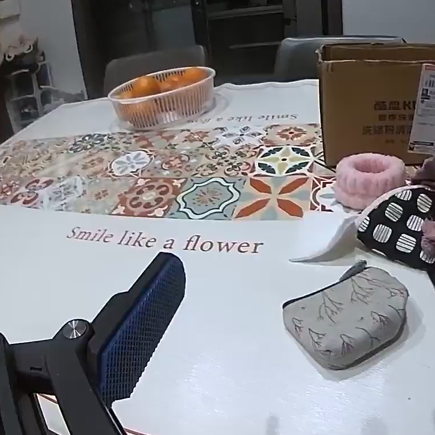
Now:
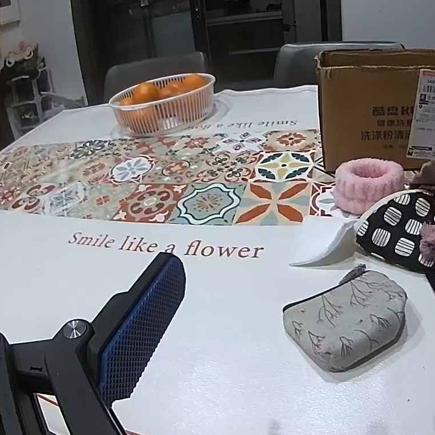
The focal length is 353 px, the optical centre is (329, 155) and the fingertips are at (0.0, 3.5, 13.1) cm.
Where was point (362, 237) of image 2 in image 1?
[363, 233]
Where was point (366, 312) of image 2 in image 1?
[367, 309]
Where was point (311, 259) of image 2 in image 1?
[311, 255]
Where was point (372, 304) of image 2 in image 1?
[373, 301]
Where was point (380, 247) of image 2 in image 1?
[381, 243]
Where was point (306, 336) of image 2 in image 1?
[306, 333]
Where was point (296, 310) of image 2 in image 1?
[297, 307]
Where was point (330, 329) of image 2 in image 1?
[331, 326]
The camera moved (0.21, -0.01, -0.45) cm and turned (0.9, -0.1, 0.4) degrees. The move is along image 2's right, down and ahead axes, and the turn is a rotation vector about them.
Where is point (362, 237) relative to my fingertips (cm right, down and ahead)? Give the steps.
In image 1: (363, 233)
Lens distortion: small
Corrected for the turn = (363, 233) rotated by (-0.9, 0.1, -0.4) degrees = (364, 239)
Parallax in x = 364 - 362 = 2 px, too small to triangulate
Estimated depth: about 33.4 cm
Right of the camera: about 3.2 cm
Down from the camera: about 8.0 cm
From the fingertips = (right, down, depth) - fingertips = (3.2, 8.0, 33.4) - (0.0, 3.5, 13.1) = (3.2, 4.5, 20.3) cm
Is that point where the fingertips would close? no
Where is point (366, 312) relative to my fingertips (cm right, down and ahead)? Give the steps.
In image 1: (367, 309)
Lens distortion: too large to triangulate
Estimated depth: about 24.5 cm
Right of the camera: about 2.8 cm
Down from the camera: about 11.8 cm
From the fingertips = (right, down, depth) - fingertips = (2.8, 11.8, 24.5) - (0.0, 3.5, 13.1) = (2.8, 8.3, 11.4) cm
Is that point where the fingertips would close? no
